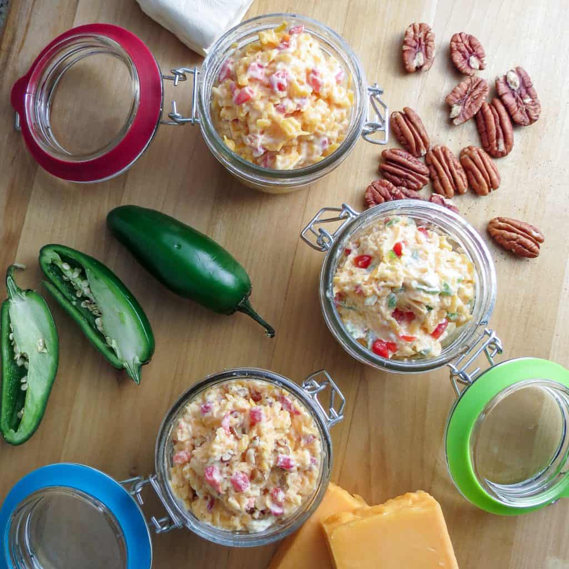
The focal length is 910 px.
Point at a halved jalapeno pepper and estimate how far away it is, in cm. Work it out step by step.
Position in the image: (99, 306)
Opposite edges: (48, 244), (146, 363)
Apparent size = √((146 − 48)² + (363 − 244)²) = 154 px
Real size ≈ 8.0 cm
Distance = focal length × real size / apparent size = 910 × 8.0 / 154 = 47.3 cm
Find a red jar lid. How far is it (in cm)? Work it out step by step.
Position in the image: (133, 131)
Opposite edges: (50, 173), (140, 40)
Apparent size = √((140 − 50)² + (173 − 40)²) = 161 px
Real size ≈ 8.2 cm
Distance = focal length × real size / apparent size = 910 × 8.2 / 161 = 46.3 cm
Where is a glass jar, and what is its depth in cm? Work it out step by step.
Position in the image: (144, 104)
Opposite edges: (14, 101), (386, 108)
Apparent size = √((386 − 14)² + (108 − 101)²) = 372 px
Real size ≈ 19.0 cm
Distance = focal length × real size / apparent size = 910 × 19.0 / 372 = 46.5 cm
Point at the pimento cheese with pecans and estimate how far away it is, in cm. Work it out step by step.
Position in the image: (245, 455)
Opposite edges: (190, 510), (299, 400)
Apparent size = √((299 − 190)² + (510 − 400)²) = 155 px
Real size ≈ 7.3 cm
Distance = focal length × real size / apparent size = 910 × 7.3 / 155 = 42.9 cm
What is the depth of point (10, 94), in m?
0.481
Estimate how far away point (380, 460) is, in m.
0.484
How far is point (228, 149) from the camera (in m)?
0.433
